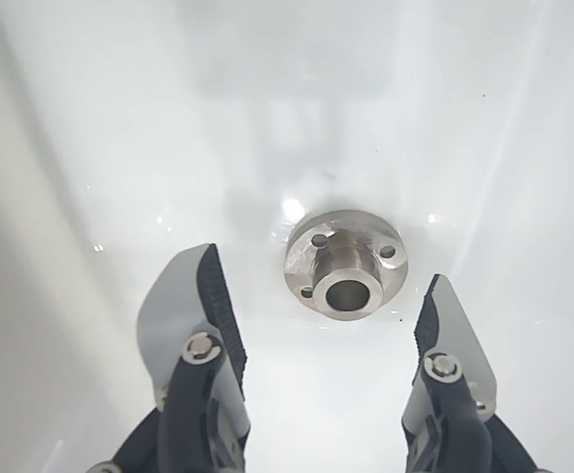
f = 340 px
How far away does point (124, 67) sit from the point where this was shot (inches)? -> 4.8 inches from the camera.
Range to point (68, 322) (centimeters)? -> Point (68, 322) sits about 19.4 centimeters away.
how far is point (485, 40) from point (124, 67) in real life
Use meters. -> Best guess: 0.118 meters.
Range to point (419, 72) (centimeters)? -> Its depth is about 11.6 centimeters.
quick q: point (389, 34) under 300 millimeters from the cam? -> yes
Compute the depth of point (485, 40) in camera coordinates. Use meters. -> Around 0.109 meters.
